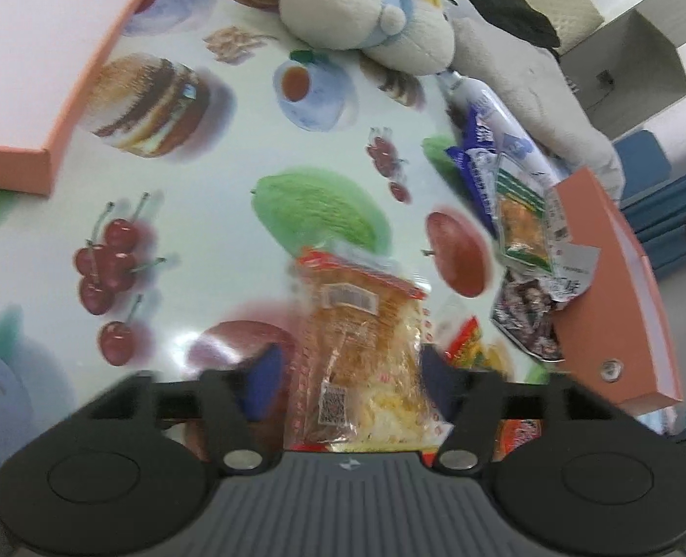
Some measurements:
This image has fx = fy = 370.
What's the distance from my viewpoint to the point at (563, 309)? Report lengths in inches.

About 14.6 in.

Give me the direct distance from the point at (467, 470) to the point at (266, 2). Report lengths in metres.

About 0.420 m.

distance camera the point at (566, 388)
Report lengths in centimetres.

About 8.0 cm.

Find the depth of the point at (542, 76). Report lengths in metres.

About 0.643 m.

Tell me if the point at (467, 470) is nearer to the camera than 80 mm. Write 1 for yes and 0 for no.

1

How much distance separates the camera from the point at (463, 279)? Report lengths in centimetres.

About 30.7 cm.

